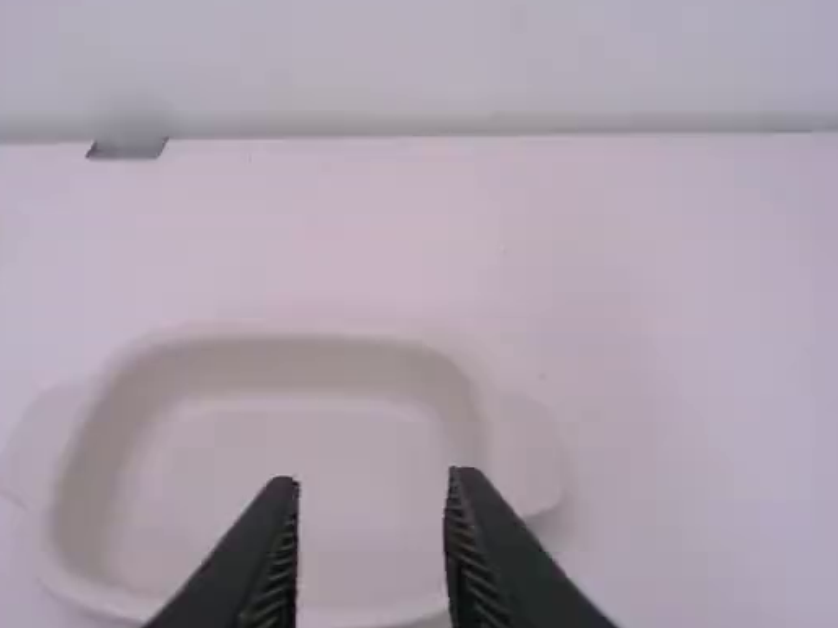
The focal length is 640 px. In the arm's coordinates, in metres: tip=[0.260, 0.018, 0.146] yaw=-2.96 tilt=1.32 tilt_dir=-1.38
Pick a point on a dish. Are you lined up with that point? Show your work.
Dish: at (275, 443)
Spot straight below the gripper: below the picture
Gap right in the picture ≈ -0.056 m
Gap up in the picture ≈ 0.139 m
Picture right, in the arm's axes = (cos(yaw), sin(yaw)) = (cos(-2.96), sin(-2.96)) = (-0.984, -0.181)
Picture up, in the arm's axes = (-sin(yaw), cos(yaw)) = (0.181, -0.984)
Move = gap right × picture right + gap up × picture up = -0.056 × (-0.984, -0.181) + 0.139 × (0.181, -0.984) = (0.080, -0.127) m
Target = tip + move = (0.260, 0.018) + (0.080, -0.127) = (0.340, -0.109) m
Length of the move = √(0.080² + (-0.127)²) = 0.150 m
Lined up (within 0.02 m)? 0.150 ≥ 0.02, so no
